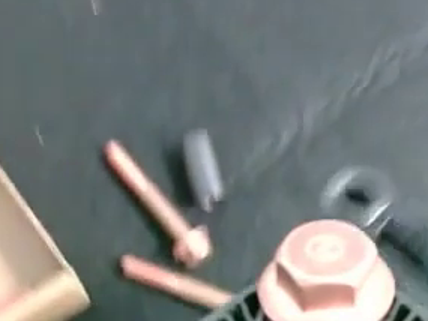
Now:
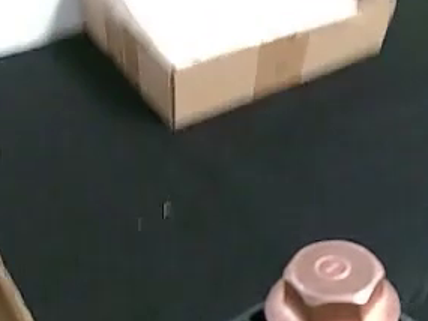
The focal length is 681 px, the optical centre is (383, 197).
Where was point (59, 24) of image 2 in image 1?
out of view
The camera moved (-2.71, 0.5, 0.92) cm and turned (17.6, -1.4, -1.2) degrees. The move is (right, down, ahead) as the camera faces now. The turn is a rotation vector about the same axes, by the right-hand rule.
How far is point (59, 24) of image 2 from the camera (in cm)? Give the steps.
Match in image 1: out of view, so can't triangulate
Depth ~ 47.7 cm
